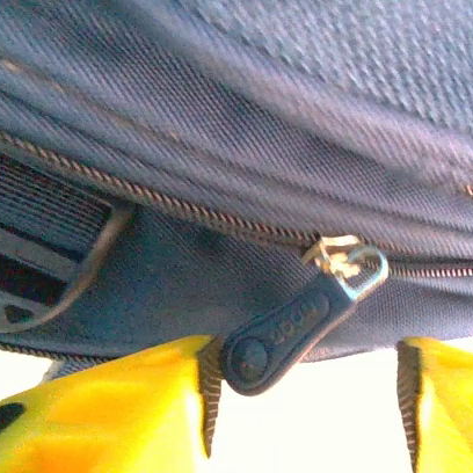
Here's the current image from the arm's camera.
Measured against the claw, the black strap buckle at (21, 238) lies left.
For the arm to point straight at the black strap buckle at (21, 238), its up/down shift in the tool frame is 2.4 cm up.
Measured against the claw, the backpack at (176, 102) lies left.
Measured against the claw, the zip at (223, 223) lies left.
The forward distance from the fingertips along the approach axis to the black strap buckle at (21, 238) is 0.8 cm.
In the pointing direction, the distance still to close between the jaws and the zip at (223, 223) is 0.7 cm.
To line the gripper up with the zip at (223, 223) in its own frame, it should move 1.6 cm left and 2.9 cm up.
